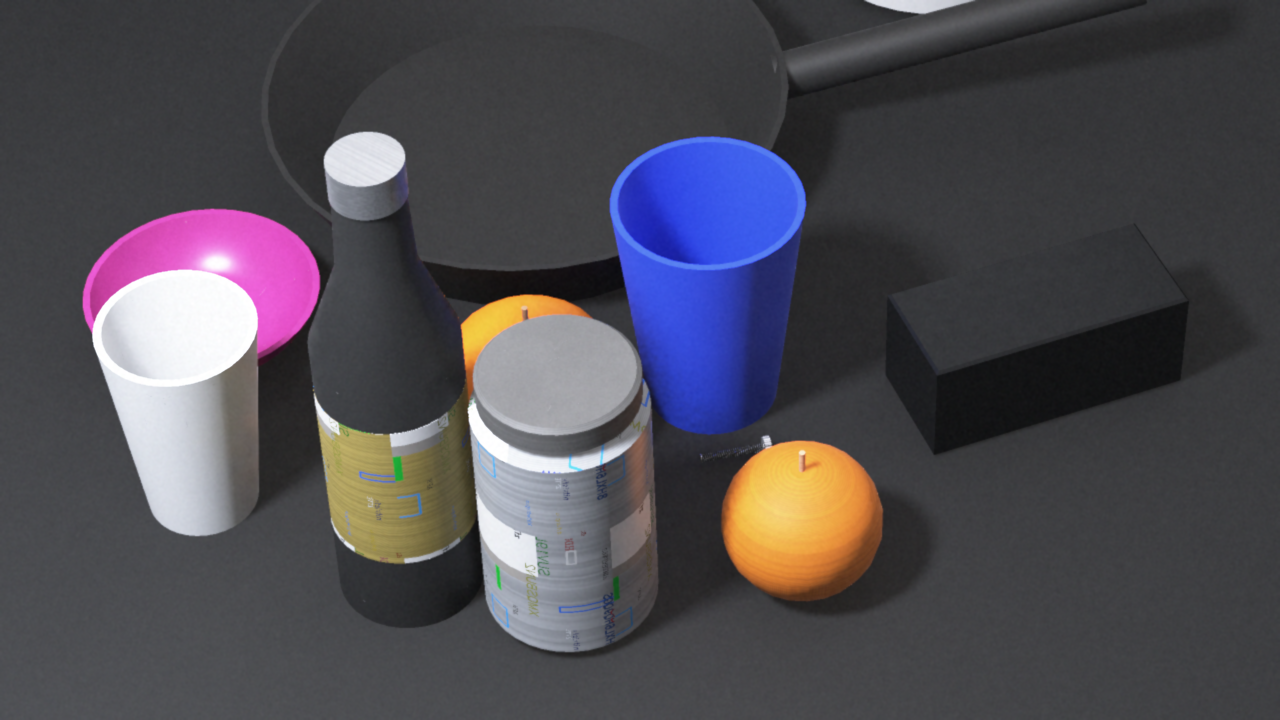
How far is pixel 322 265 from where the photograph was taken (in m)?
1.626

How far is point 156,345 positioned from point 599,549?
0.716 ft

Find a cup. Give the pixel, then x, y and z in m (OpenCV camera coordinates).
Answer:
(193,417), at (-0.180, 0.023, 1.451)

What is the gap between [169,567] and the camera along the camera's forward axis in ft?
4.922

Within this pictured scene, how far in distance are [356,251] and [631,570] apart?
185 mm

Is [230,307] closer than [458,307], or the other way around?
[230,307]

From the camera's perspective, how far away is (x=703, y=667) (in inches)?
57.22

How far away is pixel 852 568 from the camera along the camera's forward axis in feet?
4.751

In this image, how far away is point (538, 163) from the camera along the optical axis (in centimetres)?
166.3

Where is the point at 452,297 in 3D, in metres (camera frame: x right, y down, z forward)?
(-0.084, -0.028, 1.606)

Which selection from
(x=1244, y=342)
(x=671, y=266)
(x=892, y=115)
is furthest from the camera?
(x=892, y=115)

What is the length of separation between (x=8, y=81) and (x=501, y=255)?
0.274 meters

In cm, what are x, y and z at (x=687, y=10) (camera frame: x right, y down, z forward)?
(2.2, -16.5, 170.3)

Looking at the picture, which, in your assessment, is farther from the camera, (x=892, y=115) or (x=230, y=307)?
(x=892, y=115)

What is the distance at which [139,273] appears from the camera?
1.606 metres

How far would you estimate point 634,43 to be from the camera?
5.647ft

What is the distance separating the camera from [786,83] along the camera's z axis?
1.635m

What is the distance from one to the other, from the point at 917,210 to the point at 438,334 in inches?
13.24

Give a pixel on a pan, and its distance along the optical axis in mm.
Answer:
(566, 109), 1689 mm
